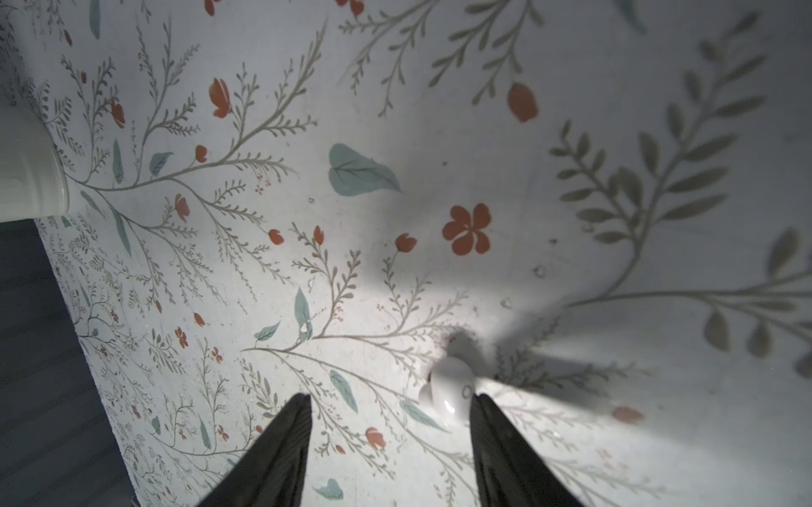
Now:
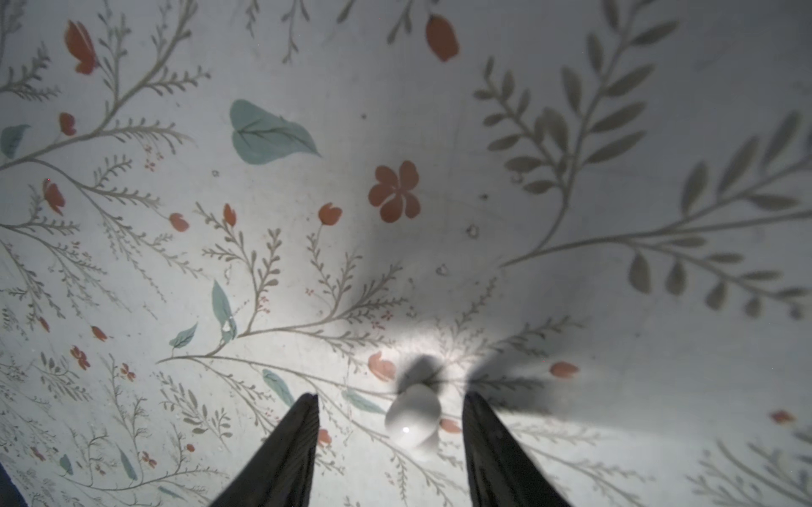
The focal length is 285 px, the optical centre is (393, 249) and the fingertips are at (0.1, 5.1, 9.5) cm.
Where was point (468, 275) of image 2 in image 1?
[532, 310]
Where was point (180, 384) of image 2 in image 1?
[258, 372]
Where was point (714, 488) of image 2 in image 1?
out of view
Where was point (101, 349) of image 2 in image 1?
[199, 333]
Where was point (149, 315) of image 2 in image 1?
[241, 310]
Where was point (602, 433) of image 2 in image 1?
[668, 486]
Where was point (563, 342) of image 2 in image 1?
[629, 386]
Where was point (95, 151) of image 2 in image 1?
[218, 175]
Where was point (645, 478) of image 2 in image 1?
out of view
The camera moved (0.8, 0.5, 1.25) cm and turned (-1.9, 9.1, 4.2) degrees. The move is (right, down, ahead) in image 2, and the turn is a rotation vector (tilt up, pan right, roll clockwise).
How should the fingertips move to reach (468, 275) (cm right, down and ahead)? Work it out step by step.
Same point in image 1: (532, 310)
Lens distortion: small
Without the rotation = (532, 310) rotated by (1.9, -9.1, -4.2) degrees = (482, 289)
Shift in x = 482 - 468 = 14 px
Pixels from centre = 482 - 393 = 89 px
Depth = (focal length * move right - pixels from centre * move ahead) / shift = (285 * 0.8 - 89 * 1.25) / 14 = (228 - 111.25) / 14 = 116.75 / 14 = 8.3 cm
Right of the camera = (x - centre x) * depth / focal length = (468 - 393) * 8.3 / 285 = 2.2 cm
Down from the camera = (y - centre y) * depth / focal length = (275 - 249) * 8.3 / 285 = 0.8 cm
Offset = (right, down, depth) - fingertips = (2.2, 0.8, 8.3) - (0.1, 5.1, 9.5) = (2.1, -4.3, -1.2) cm
Would closing now pinch that exact spot? no
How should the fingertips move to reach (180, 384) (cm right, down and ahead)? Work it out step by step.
Same point in image 1: (258, 372)
Lens distortion: small
Without the rotation = (258, 372) rotated by (1.9, -9.1, -4.2) degrees = (210, 384)
Shift in x = 210 - 180 = 30 px
Pixels from centre = 210 - 393 = -183 px
Depth = (focal length * move right - pixels from centre * move ahead) / shift = (285 * 0.8 - (-183) * 1.25) / 30 = (228 - (-228.75)) / 30 = 456.75 / 30 = 15.2 cm
Right of the camera ~ -11.3 cm
Down from the camera ~ 6.8 cm
Offset = (right, down, depth) - fingertips = (-11.3, 6.8, 15.2) - (0.1, 5.1, 9.5) = (-11.4, 1.7, 5.7) cm
Would closing now pinch that exact spot? no
